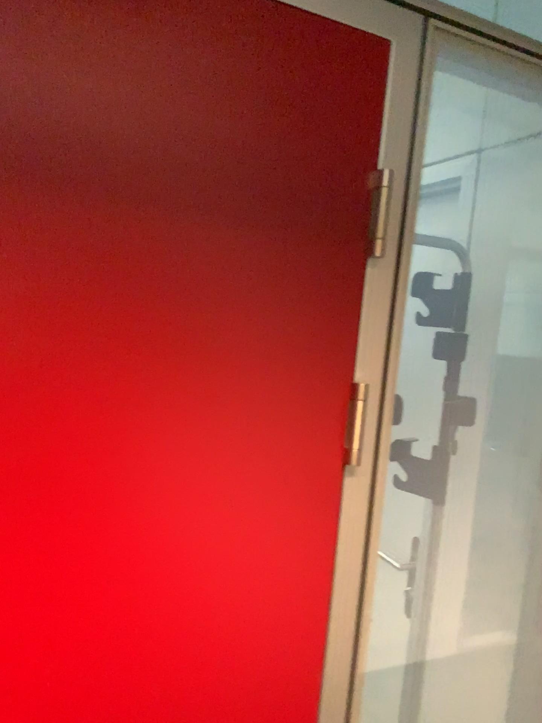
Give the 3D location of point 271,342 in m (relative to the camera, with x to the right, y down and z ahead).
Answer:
(0.00, -0.02, 0.81)

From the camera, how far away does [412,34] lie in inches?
33.9

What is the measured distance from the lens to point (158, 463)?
2.50 ft

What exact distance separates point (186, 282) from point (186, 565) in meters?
0.37

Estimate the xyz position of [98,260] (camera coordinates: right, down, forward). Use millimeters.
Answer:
(-201, -110, 704)

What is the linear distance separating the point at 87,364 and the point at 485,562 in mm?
1060

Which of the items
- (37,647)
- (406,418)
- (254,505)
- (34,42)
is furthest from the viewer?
(406,418)

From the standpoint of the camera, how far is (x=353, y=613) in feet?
3.03

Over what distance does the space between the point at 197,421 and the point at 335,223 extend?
0.33 metres

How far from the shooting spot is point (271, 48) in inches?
30.2

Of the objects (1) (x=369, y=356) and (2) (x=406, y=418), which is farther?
(2) (x=406, y=418)

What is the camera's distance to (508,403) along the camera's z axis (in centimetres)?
112

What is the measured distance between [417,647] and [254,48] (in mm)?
1229

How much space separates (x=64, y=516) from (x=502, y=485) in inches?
36.4

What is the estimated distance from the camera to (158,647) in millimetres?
787

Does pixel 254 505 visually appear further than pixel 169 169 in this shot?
Yes

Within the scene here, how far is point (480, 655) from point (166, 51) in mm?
1152

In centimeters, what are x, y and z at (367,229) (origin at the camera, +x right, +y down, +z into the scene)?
(14, -18, 86)

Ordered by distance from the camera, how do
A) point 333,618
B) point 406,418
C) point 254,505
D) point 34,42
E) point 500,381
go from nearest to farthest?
point 34,42 → point 254,505 → point 333,618 → point 500,381 → point 406,418

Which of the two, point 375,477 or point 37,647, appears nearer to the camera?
point 37,647

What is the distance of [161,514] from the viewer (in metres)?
0.77

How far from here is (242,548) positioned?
0.83 metres

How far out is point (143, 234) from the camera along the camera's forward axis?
723 millimetres
